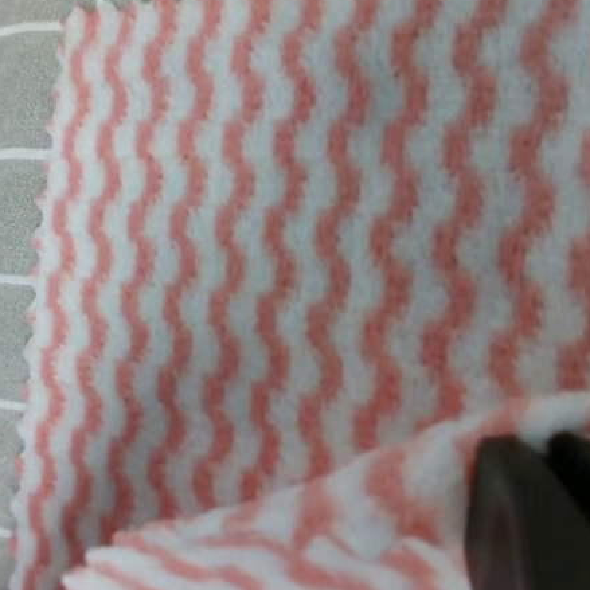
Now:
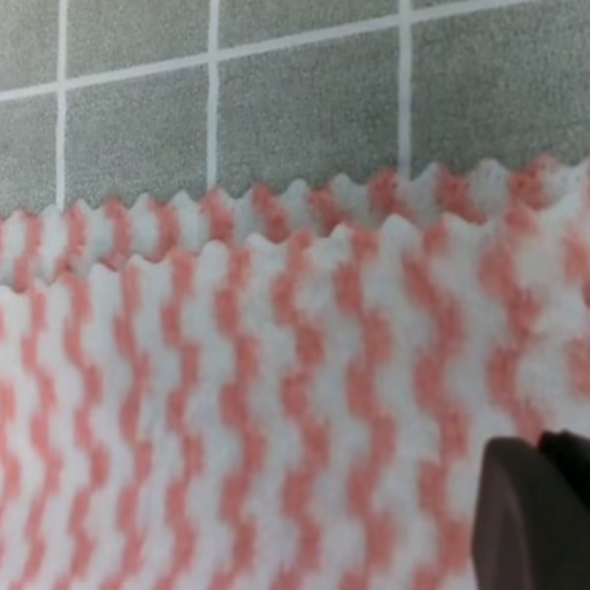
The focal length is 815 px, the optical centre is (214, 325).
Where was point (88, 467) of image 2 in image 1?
[262, 241]
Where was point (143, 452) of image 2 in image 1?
[324, 224]
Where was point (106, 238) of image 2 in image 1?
[294, 12]
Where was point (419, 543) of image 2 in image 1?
out of view
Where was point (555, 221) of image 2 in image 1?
out of view
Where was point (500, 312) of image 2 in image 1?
out of view
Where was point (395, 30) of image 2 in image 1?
out of view
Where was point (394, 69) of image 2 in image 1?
out of view
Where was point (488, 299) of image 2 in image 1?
out of view
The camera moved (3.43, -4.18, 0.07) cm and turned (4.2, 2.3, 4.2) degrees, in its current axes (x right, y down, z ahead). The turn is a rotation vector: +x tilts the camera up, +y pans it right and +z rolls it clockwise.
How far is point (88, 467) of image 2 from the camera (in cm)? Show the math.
Same point in image 1: (262, 241)
Lens distortion: small
With the camera's turn undone = (262, 241) rotated by (-4.2, -2.3, -4.2) degrees = (225, 299)
Parallax in y = 299 − 467 = -168 px
Pixels from centre = 299 − 325 = -26 px
Depth = (focal length × move down − pixels from centre × move ahead) / parallax = (815 × (-4.18) − (-26) × 0.07) / (-168) = (-3406.7 − (-1.82)) / (-168) = -3404.88 / (-168) = 20.3 cm
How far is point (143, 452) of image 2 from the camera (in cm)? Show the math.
Same point in image 1: (324, 224)
Lens distortion: small
With the camera's turn undone = (324, 224) rotated by (-4.2, -2.3, -4.2) degrees = (285, 278)
Parallax in y = 278 − 452 = -174 px
Pixels from centre = 278 − 325 = -47 px
Depth = (focal length × move down − pixels from centre × move ahead) / parallax = (815 × (-4.18) − (-47) × 0.07) / (-174) = (-3406.7 − (-3.29)) / (-174) = -3403.41 / (-174) = 19.6 cm
